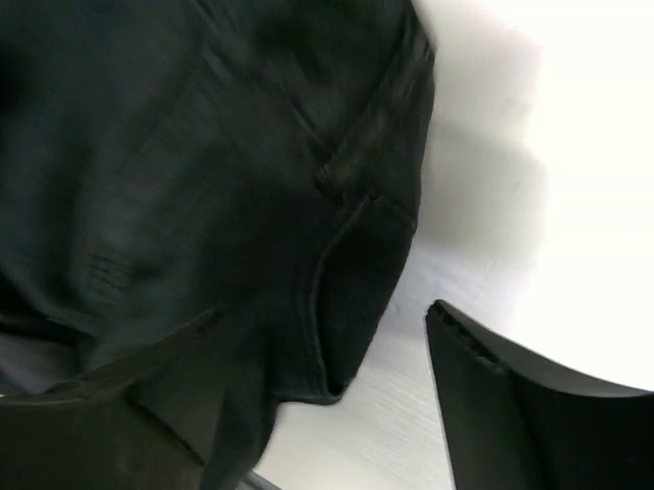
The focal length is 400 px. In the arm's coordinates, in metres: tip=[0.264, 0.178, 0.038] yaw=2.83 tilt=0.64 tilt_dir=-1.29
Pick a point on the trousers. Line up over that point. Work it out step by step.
Trousers: at (209, 155)
Spot straight below the gripper: (350, 284)
Error right in the image ≈ -0.060 m
Error up in the image ≈ 0.053 m
Image right, in the arm's axes = (cos(yaw), sin(yaw)) = (cos(2.83), sin(2.83)) = (-0.952, 0.307)
Image up, in the arm's axes = (-sin(yaw), cos(yaw)) = (-0.307, -0.952)
Move = error right × image right + error up × image up = -0.060 × (-0.952, 0.307) + 0.053 × (-0.307, -0.952) = (0.041, -0.069) m
Target = tip + move = (0.264, 0.178) + (0.041, -0.069) = (0.305, 0.109) m
Distance to move = √(0.041² + (-0.069)²) = 0.080 m
Lined up to begin with (within 0.02 m)? 0.080 ≥ 0.02, so no
